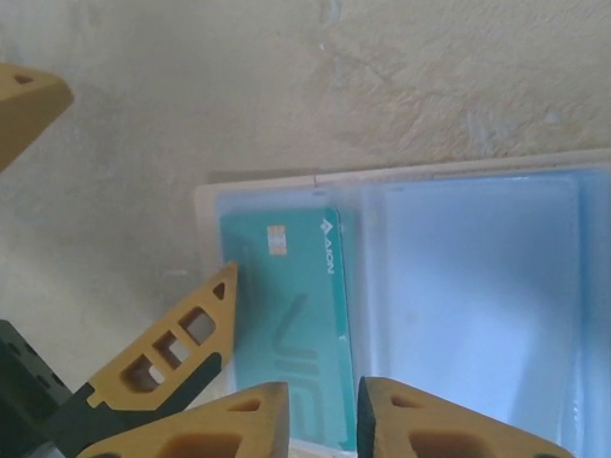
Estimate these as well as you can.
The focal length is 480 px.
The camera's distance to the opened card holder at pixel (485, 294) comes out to 135 millimeters.
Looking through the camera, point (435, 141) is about 143 millimeters away.
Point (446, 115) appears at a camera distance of 140 millimeters.
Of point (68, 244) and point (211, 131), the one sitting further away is point (68, 244).
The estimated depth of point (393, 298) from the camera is 152 millimeters.
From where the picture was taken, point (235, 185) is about 194 millimeters away.
